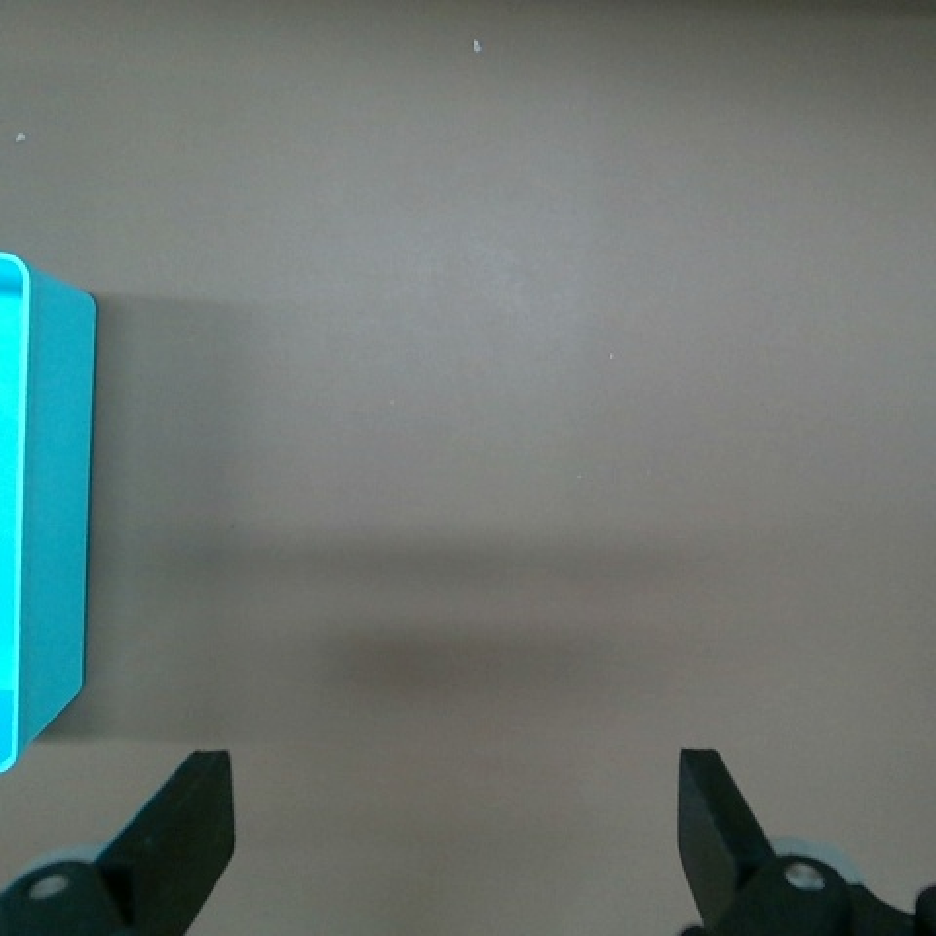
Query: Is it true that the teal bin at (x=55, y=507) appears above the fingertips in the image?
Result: yes
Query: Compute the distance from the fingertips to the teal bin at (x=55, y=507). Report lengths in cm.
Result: 44.1
